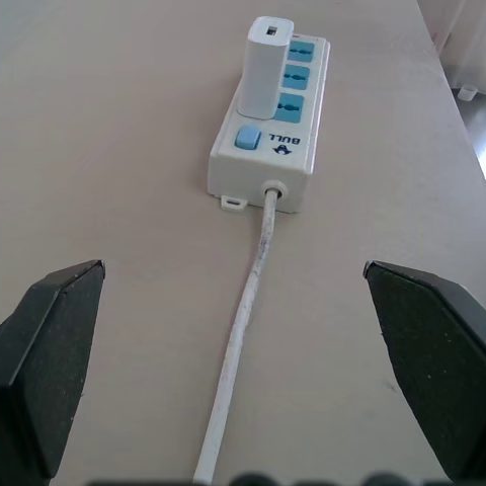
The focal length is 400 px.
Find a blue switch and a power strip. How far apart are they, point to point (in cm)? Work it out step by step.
Blue switch: pixel (249, 134), depth ≈ 22.3 cm
Power strip: pixel (258, 156), depth ≈ 21.6 cm
Difference in the image plane ≈ 1.5 cm
Depth difference = 22.3 - 21.6 = 0.7 cm
Total distance = sqrt(difference in the image plane^2 + depth difference^2) = sqrt(1.5^2 + 0.7^2) = 1.7 cm
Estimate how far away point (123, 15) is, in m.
0.413
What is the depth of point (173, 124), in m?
0.292
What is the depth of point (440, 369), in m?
0.072
